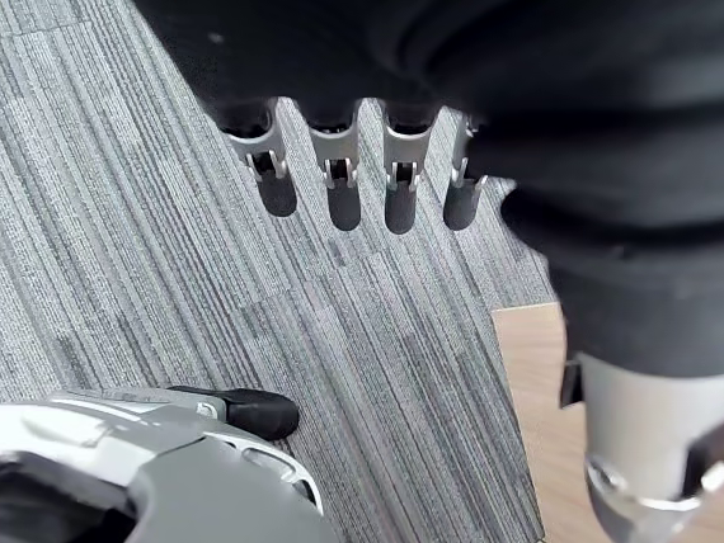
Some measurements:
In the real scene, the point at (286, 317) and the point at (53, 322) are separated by 11.2 inches, point to point.
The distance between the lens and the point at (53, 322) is 20.4 inches.
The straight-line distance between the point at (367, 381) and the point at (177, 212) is 14.9 inches.
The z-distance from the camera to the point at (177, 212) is 22.8 inches.
